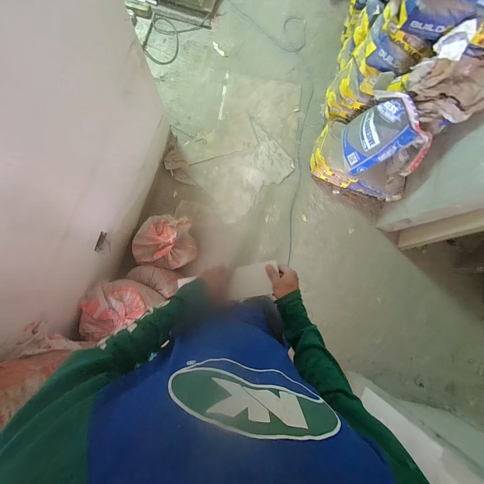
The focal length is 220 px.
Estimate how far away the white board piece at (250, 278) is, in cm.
59.4
